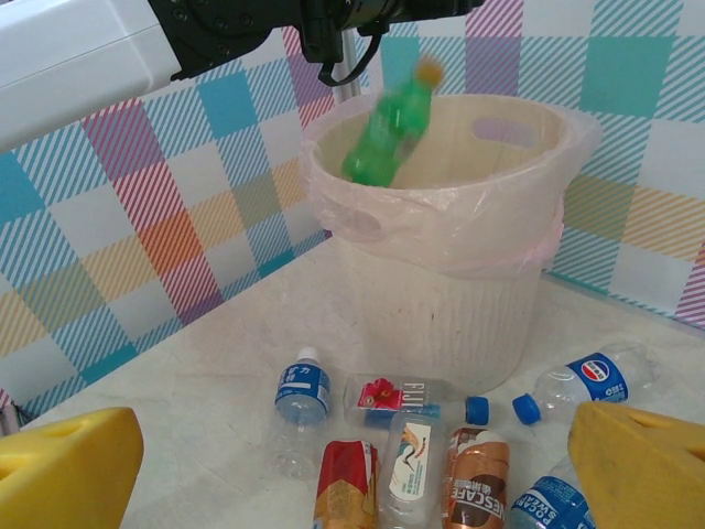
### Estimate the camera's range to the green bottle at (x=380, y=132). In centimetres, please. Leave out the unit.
42.0

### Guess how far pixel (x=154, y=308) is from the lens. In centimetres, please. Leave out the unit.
74.1

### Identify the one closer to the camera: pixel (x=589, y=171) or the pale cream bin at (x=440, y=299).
pale cream bin at (x=440, y=299)

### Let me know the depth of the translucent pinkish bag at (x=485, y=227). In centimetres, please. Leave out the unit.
35.8

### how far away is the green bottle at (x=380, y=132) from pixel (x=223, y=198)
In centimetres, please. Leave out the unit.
41.9

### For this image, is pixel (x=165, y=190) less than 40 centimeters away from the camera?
No

